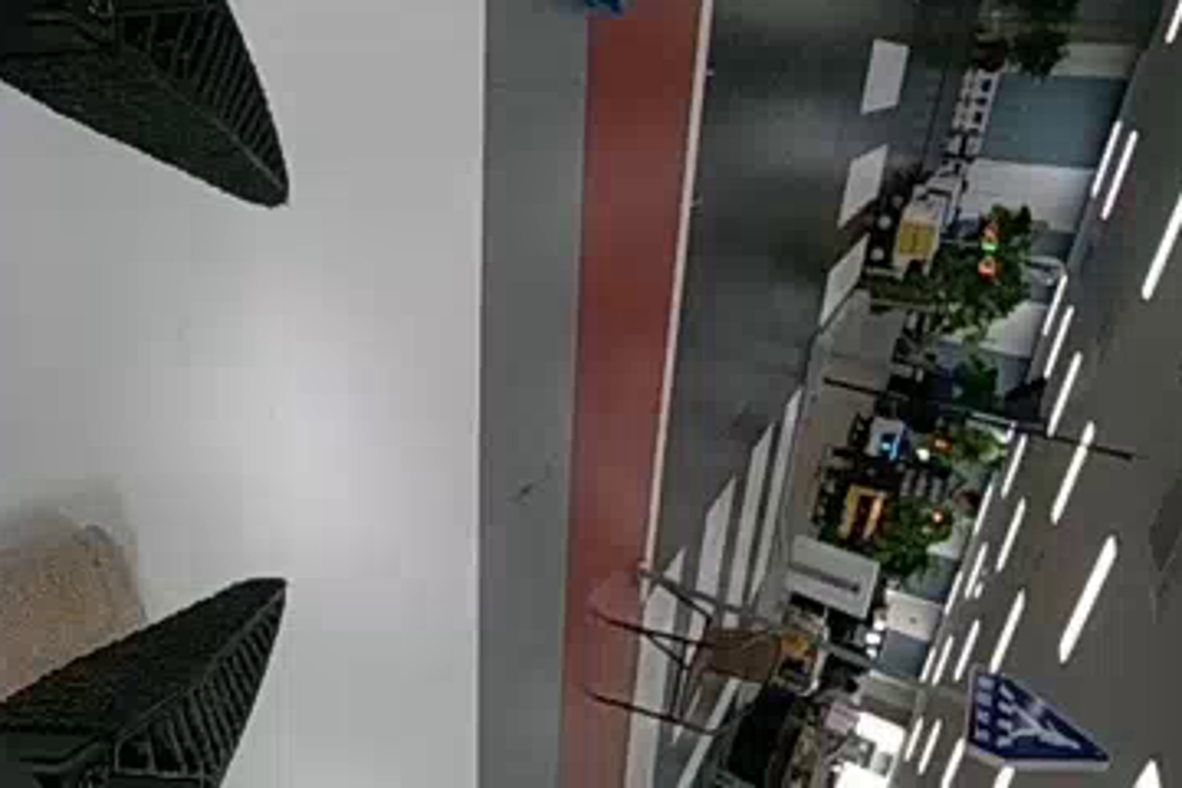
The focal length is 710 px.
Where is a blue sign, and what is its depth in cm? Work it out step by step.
Pixel: (1026, 723)
Edge pixels: (970, 715), (1087, 734)
Size in pixels = sqrt((1087 - 970)**2 + (734 - 715)**2) = 119 px
Real size ~ 44.5 cm
Distance from the camera = focal length * real size / size in pixels = 710 * 44.5 / 119 = 265.5 cm
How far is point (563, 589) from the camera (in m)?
2.906
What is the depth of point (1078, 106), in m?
12.445
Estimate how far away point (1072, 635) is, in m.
6.125
